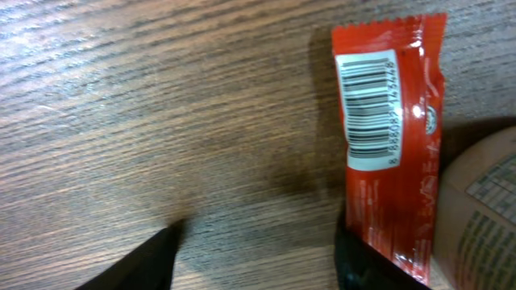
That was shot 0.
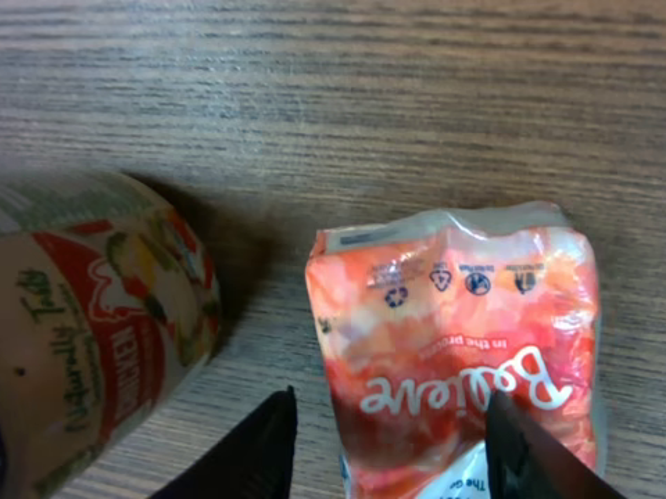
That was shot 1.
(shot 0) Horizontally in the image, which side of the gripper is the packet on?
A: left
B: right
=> B
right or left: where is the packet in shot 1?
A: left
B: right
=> B
